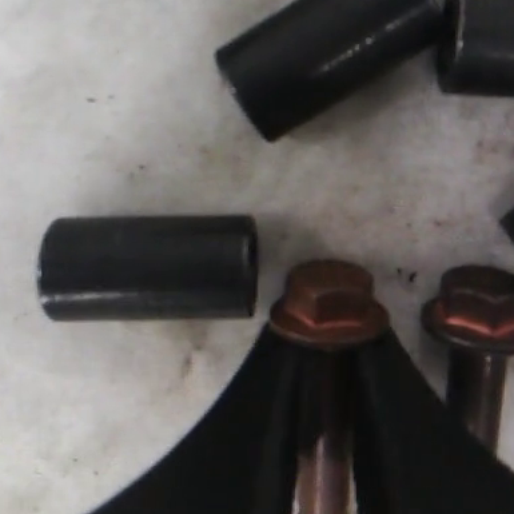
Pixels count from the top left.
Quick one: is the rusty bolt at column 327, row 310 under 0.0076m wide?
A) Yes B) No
B

